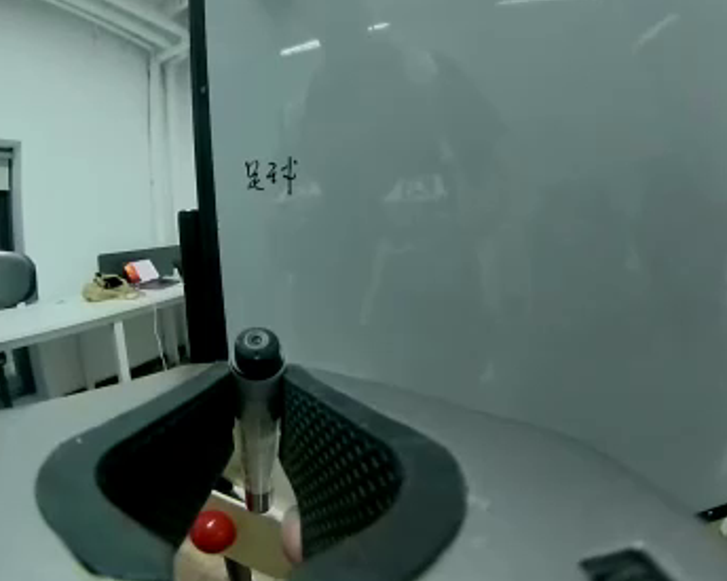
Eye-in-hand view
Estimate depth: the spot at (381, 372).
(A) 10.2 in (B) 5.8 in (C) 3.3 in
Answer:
(A)
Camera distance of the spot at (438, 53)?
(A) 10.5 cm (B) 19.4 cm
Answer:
(B)
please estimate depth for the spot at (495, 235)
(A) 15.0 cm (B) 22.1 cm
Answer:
(B)
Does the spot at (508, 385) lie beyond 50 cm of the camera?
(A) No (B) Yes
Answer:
(A)
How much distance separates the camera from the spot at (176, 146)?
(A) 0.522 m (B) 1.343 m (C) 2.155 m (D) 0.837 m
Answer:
(C)
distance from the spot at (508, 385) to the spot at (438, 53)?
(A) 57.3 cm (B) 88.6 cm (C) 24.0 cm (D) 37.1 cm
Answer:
(C)
